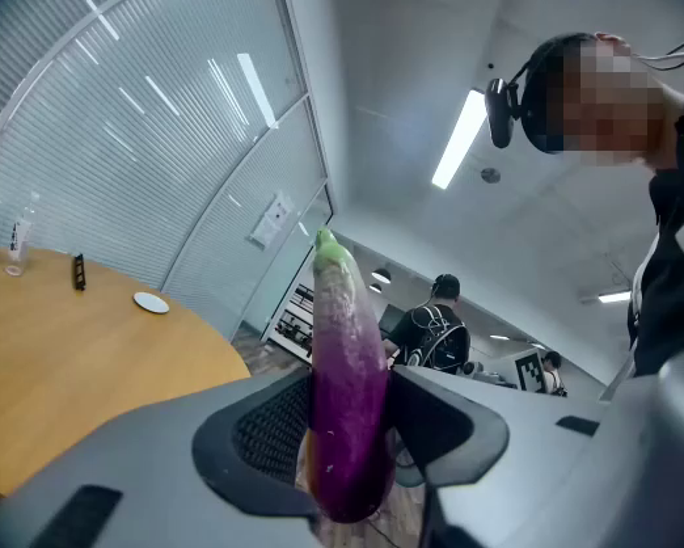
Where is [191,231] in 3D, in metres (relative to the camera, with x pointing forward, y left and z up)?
(1.057, 0.932, 0.259)

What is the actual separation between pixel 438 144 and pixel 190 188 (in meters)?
2.278

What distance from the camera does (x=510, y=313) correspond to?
2.803 m

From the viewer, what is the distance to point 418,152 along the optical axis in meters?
1.992

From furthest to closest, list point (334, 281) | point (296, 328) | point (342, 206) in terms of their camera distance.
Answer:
1. point (296, 328)
2. point (342, 206)
3. point (334, 281)

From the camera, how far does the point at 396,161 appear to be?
2.273m

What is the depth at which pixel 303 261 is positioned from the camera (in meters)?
2.991

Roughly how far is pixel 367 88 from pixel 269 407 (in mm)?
2481

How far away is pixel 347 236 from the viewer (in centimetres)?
320.6

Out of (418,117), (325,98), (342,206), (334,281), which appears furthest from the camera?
(342,206)

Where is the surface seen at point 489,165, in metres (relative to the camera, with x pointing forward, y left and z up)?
(1.647, -1.570, 1.159)

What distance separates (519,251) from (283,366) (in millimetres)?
3725

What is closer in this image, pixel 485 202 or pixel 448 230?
pixel 485 202

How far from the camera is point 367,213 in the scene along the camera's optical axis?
3.254m

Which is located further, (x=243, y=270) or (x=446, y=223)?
(x=446, y=223)

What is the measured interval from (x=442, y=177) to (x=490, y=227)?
108.3 cm

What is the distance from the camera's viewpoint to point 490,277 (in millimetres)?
2965

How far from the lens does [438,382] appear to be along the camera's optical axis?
8.1cm

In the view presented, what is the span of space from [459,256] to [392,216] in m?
1.394

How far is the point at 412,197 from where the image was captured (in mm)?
2675

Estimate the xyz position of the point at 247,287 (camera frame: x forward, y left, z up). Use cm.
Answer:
(189.9, 95.8, -14.1)

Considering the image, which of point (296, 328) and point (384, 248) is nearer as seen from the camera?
point (384, 248)

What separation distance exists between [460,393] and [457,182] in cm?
267.6
